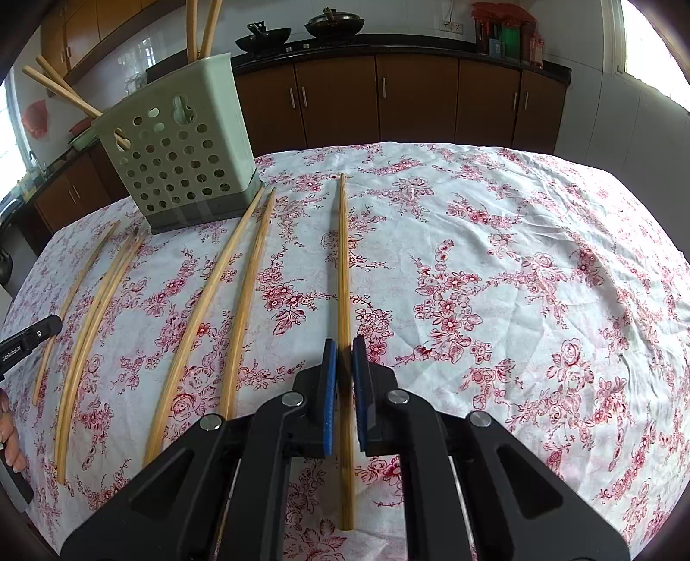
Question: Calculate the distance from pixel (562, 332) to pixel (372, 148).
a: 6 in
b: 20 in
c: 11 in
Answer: c

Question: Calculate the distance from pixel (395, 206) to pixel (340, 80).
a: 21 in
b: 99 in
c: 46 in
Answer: c

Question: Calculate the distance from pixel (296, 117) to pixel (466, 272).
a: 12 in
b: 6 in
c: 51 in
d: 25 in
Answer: c

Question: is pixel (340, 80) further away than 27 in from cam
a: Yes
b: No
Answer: a

